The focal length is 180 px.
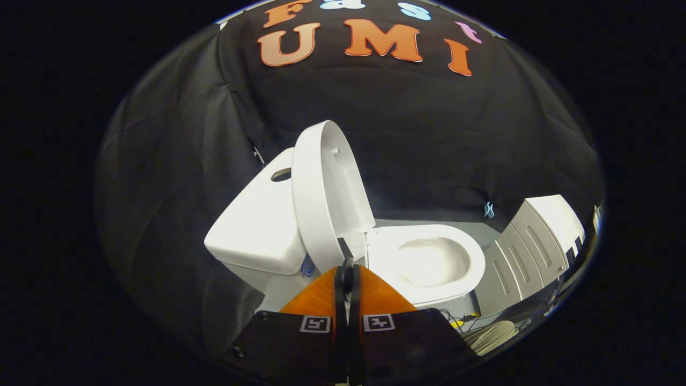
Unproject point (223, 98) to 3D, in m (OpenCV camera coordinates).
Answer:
(-0.634, -0.591, 0.567)

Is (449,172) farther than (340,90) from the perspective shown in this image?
Yes

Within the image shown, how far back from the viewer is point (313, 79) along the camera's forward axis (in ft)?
2.11

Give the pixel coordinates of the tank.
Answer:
(257,225)

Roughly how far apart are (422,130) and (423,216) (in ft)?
2.37

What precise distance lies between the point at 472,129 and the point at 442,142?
235mm

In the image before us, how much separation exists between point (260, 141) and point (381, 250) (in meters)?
0.92

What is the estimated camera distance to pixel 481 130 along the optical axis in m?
0.74

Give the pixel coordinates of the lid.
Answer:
(322, 198)

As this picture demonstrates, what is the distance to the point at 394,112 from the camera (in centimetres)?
75.1

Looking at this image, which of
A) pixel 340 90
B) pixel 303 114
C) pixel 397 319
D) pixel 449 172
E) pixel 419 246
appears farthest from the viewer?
pixel 449 172

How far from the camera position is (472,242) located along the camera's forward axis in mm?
496

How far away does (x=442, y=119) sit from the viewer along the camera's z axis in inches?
29.35

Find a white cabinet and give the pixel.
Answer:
(535, 241)

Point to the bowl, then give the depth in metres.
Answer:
(429, 260), 0.531 metres

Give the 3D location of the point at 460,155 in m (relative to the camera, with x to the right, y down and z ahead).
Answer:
(0.689, -0.310, 0.881)

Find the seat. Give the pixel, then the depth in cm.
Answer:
(461, 238), 52.0 cm

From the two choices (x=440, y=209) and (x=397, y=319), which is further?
(x=440, y=209)

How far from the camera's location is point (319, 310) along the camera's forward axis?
0.08 meters

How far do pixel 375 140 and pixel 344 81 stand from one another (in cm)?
39.5

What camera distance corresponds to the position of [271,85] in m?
0.66

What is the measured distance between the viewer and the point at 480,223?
1.12 meters
